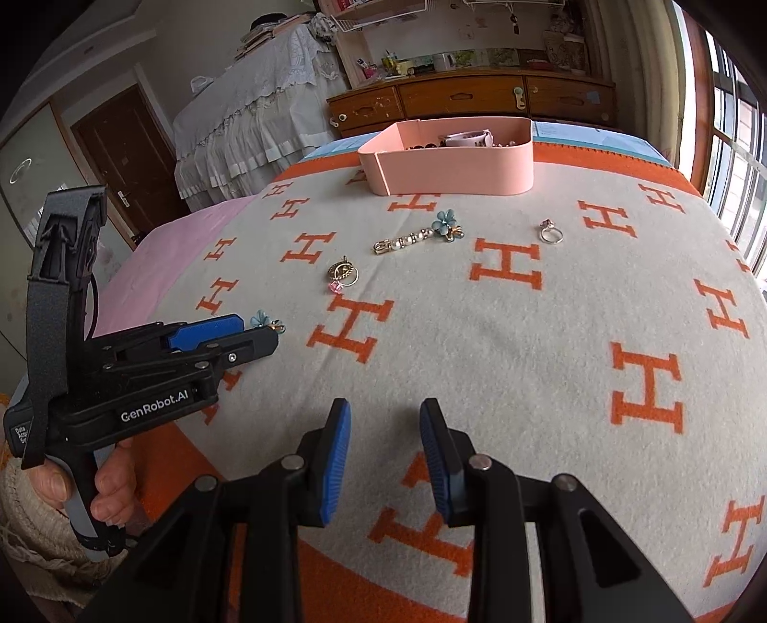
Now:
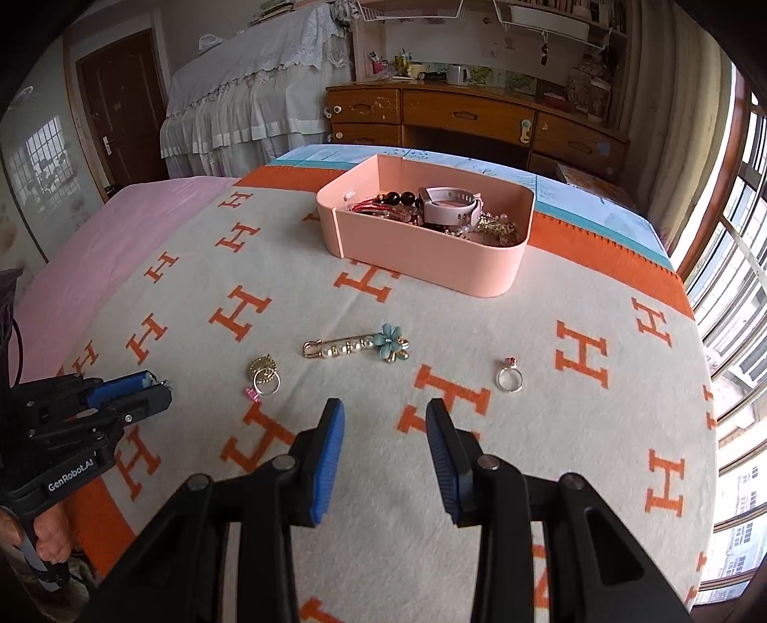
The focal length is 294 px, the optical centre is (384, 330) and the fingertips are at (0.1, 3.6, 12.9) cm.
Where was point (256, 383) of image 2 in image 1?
[336, 279]
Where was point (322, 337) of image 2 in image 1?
[388, 239]
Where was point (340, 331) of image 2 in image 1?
[403, 233]
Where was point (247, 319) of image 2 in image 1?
[317, 249]
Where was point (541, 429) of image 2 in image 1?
[590, 265]
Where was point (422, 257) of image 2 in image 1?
[455, 175]
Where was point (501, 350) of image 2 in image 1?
[537, 221]
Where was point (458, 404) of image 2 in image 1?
[514, 256]
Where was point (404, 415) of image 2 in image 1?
[473, 269]
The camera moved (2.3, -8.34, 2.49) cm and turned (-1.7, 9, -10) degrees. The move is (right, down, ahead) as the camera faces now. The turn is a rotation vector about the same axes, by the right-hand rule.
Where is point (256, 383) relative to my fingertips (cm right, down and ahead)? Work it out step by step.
Same point in image 1: (336, 279)
Lens distortion: small
Without the rotation = (336, 279) rotated by (1.7, -9, 10) degrees = (298, 256)
Disparity in y = 256 − 383 = -127 px
Pixels from centre = 256 − 330 = -74 px
Depth = (focal length × move down − pixels from centre × move ahead) / disparity = (294 × (-8.34) − (-74) × 2.49) / (-127) = (-2451.96 − (-184.26)) / (-127) = -2267.7 / (-127) = 17.9 cm
Right of the camera ≈ -8.5 cm
Down from the camera ≈ 3.5 cm
Offset = (right, down, depth) − fingertips = (-8.5, 3.5, 17.9) − (0.1, 3.6, 12.9) = (-8.6, -0.1, 5.0) cm
Would closing now pinch that exact spot? no
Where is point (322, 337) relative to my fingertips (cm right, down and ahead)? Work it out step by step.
Same point in image 1: (388, 239)
Lens distortion: small
Without the rotation = (388, 239) rotated by (1.7, -9, 10) degrees = (358, 227)
Disparity in y = 227 − 337 = -110 px
Pixels from centre = 227 − 330 = -103 px
Depth = (focal length × move down − pixels from centre × move ahead) / disparity = (294 × (-8.34) − (-103) × 2.49) / (-110) = (-2451.96 − (-256.47)) / (-110) = -2195.49 / (-110) = 20.0 cm
Right of the camera = (x − centre x) × depth / focal length = (322 − 384) × 20.0 / 294 = -4.2 cm
Down from the camera = (y − centre y) × depth / focal length = (337 − 330) × 20.0 / 294 = 0.5 cm
Offset = (right, down, depth) − fingertips = (-4.2, 0.5, 20.0) − (0.1, 3.6, 12.9) = (-4.3, -3.1, 7.1) cm
Would closing now pinch that exact spot? no
